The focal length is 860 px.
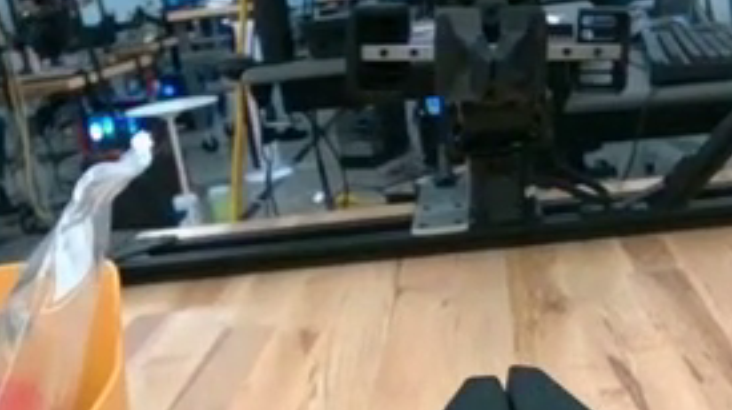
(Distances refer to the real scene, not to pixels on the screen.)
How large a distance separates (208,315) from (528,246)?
10.91 inches

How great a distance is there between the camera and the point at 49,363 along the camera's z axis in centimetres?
34.4

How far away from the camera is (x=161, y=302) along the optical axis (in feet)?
2.507

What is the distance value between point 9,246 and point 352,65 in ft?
13.743

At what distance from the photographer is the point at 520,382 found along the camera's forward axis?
3.89 inches

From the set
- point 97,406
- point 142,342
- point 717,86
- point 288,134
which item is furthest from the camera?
point 288,134

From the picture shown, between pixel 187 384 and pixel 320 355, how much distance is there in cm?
9.3

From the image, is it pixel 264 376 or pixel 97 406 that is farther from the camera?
pixel 264 376

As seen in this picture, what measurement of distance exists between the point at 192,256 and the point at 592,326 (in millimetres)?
405

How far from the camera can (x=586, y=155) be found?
45.29 inches

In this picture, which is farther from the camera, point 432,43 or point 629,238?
point 629,238

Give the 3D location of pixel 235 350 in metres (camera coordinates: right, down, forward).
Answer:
(-0.095, 0.108, 0.641)

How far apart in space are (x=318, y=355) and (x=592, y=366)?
0.192m

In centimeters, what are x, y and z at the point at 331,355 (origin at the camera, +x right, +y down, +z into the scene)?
(-2.3, 10.6, 60.2)

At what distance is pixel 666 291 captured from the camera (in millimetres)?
613

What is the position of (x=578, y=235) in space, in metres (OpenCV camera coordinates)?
(0.187, 0.027, 0.744)

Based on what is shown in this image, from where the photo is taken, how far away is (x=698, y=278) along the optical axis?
2.051 feet

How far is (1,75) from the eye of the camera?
4.385 m

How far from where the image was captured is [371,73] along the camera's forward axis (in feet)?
1.954

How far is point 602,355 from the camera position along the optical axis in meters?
0.534

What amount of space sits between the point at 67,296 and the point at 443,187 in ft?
1.795

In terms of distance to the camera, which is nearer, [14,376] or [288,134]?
[14,376]

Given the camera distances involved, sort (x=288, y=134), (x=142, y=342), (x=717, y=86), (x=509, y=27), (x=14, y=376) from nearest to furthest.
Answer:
(x=14, y=376) → (x=509, y=27) → (x=142, y=342) → (x=717, y=86) → (x=288, y=134)
